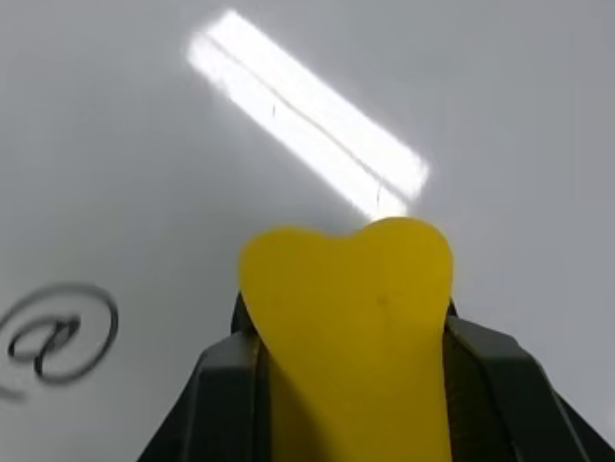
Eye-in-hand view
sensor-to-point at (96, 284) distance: 153 mm
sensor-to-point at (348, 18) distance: 157 mm
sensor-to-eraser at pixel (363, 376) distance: 91 mm
